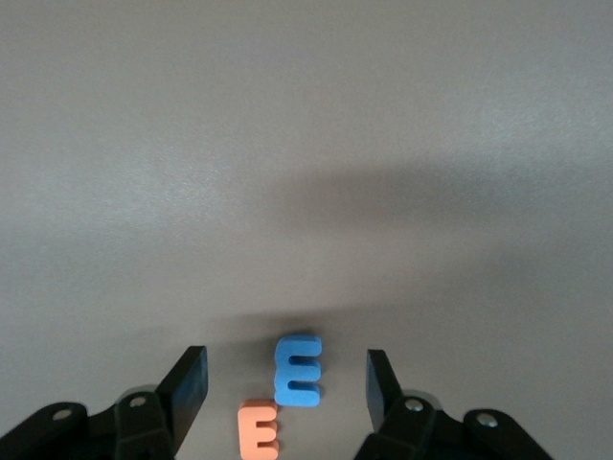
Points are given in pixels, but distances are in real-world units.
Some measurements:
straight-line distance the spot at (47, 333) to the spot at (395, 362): 18.9 cm.
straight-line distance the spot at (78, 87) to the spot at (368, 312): 18.9 cm.
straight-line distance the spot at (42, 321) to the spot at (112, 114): 11.7 cm.
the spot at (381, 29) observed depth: 18.3 cm.
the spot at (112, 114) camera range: 18.7 cm.
